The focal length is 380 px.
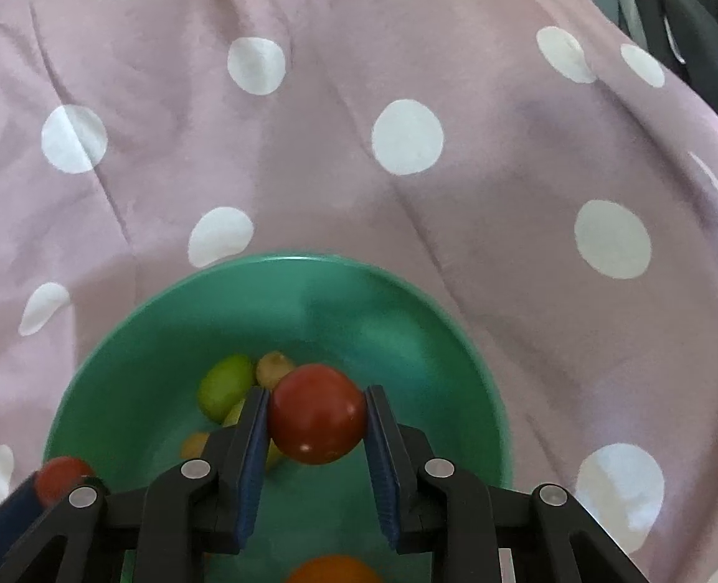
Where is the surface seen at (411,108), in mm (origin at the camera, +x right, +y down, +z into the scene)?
(49, -159, 308)

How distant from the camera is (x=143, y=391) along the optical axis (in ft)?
0.623

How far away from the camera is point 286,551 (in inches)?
6.41

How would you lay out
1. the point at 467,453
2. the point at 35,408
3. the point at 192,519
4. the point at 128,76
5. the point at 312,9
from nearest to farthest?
the point at 192,519 < the point at 467,453 < the point at 35,408 < the point at 128,76 < the point at 312,9

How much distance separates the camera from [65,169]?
0.876 feet

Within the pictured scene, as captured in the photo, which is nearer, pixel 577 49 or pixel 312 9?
pixel 577 49

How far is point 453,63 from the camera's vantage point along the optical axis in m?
0.292

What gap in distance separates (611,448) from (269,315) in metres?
0.221

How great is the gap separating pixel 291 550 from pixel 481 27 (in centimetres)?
42.0

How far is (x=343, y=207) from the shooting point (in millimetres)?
334

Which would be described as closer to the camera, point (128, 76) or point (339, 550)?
point (339, 550)

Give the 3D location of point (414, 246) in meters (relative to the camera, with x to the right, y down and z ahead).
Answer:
(0.045, -0.036, 0.307)

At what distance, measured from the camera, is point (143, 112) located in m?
0.288

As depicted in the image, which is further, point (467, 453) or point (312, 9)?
point (312, 9)

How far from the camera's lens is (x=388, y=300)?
175 millimetres

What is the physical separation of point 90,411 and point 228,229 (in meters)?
0.220

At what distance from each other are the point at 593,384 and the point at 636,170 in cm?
18.8

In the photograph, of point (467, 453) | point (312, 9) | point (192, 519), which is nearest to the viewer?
point (192, 519)

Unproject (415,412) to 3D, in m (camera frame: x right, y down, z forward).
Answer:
(0.029, 0.061, 0.187)

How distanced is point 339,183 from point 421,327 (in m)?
0.210

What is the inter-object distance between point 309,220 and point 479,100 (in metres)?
0.186

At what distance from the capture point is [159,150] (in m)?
0.313

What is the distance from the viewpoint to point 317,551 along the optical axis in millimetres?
161
